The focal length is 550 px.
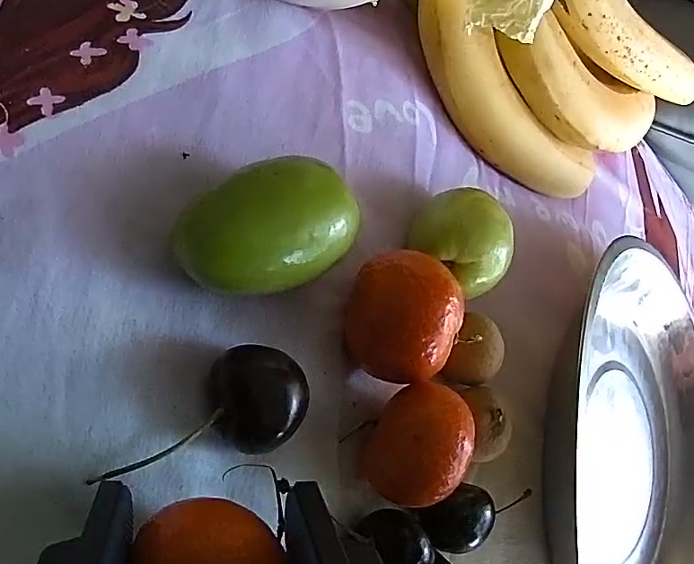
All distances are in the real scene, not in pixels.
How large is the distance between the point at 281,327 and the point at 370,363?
0.091ft

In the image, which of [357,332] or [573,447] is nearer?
[357,332]

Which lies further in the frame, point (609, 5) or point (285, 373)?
point (609, 5)

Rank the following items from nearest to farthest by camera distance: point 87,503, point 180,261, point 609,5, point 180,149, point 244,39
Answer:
point 87,503
point 180,261
point 180,149
point 244,39
point 609,5

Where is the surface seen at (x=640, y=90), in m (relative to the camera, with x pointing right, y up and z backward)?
(0.173, 0.111, -0.270)

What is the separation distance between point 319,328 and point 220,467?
0.052 meters

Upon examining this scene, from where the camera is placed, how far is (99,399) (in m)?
0.118

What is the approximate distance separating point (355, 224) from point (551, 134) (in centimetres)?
15.8

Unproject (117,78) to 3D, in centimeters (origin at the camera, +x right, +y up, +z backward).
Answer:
(-6.5, 6.4, -14.8)

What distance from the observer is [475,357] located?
18.5 cm

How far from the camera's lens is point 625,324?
0.304 metres

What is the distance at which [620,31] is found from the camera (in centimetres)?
21.8

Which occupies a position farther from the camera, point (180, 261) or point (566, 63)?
point (566, 63)

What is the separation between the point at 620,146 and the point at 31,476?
0.301 m

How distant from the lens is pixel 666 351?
32.2 cm

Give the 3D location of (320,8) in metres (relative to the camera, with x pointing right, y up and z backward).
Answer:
(-0.005, 0.114, -0.210)

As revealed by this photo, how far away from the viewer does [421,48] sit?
0.246 metres

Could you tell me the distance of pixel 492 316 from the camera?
0.723 ft

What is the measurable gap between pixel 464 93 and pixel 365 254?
0.098 meters

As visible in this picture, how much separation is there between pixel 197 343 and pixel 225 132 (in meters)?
0.069

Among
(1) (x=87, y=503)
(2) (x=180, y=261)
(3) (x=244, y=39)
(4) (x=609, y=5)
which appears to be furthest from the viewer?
(4) (x=609, y=5)

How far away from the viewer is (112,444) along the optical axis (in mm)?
116

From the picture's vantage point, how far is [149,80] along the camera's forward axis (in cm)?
15.4
